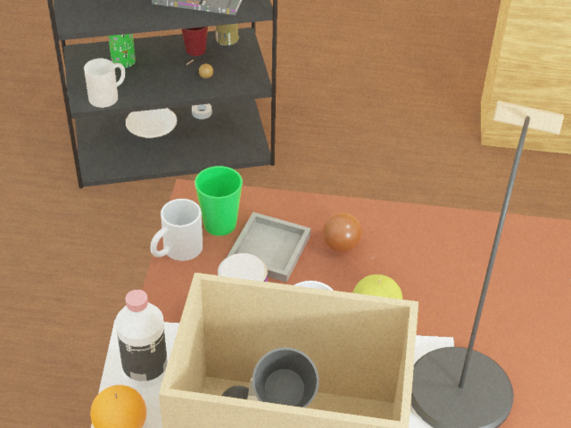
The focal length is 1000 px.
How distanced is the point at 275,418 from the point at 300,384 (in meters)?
0.147

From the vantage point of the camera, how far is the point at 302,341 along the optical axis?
4.552 ft

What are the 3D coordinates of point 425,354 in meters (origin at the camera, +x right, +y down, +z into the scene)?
(0.211, 0.212, 1.506)

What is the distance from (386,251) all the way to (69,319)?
42.65 inches

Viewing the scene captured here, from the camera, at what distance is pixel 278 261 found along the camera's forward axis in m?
1.651

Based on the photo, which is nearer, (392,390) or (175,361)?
(175,361)

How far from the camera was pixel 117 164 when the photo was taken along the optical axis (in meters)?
2.862

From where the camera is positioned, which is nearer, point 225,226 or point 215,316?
point 215,316

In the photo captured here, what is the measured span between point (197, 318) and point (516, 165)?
0.465 metres

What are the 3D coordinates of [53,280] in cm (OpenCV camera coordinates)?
(-59.5, 17.1, 256.5)

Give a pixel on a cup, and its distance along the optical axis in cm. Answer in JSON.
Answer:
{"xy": [285, 378], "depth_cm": 133.9}

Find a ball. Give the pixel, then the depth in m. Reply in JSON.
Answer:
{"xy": [342, 232], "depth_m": 1.629}

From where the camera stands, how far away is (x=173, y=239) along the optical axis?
1.620 meters

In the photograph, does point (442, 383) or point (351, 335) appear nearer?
point (351, 335)

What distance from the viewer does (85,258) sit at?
8.604ft

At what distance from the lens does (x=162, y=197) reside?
2.793 m

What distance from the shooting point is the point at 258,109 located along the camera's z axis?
308.5 centimetres

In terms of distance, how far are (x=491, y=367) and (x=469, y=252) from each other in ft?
0.834

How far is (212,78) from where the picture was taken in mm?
2755
